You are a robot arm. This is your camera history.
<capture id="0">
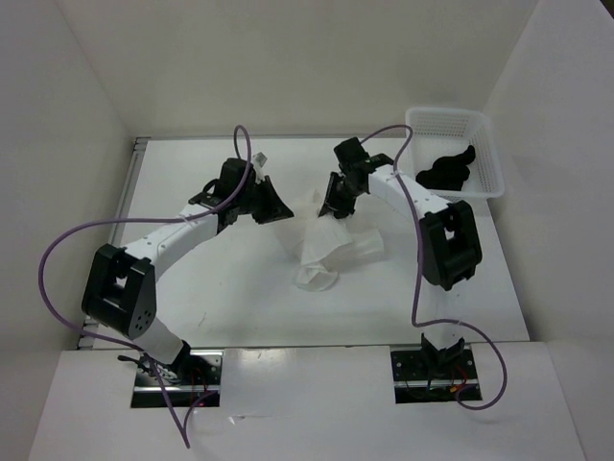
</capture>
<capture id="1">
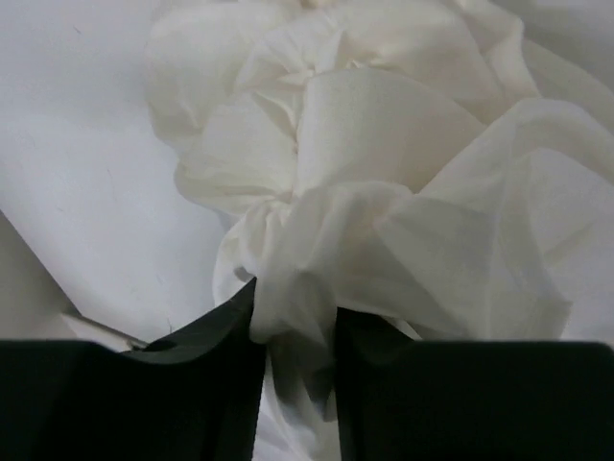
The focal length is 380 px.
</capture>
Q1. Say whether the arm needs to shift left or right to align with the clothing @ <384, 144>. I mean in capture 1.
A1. Right.

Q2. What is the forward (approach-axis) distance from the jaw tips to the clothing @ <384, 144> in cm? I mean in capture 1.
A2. 2.4cm.

